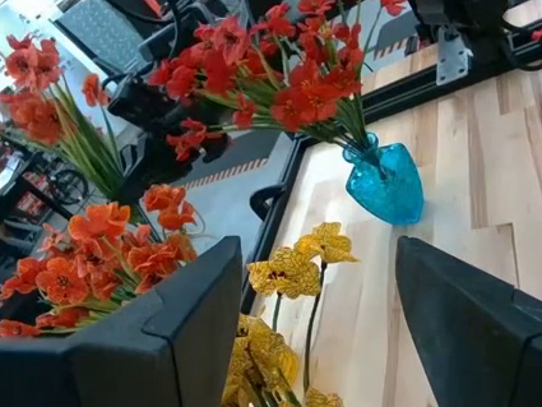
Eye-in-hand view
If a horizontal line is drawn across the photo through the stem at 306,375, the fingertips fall above it.
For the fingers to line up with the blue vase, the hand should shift 0.11 metres to the right.
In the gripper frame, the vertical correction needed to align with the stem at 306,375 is 0.32 metres down.
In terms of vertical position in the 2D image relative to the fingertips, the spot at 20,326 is further down.
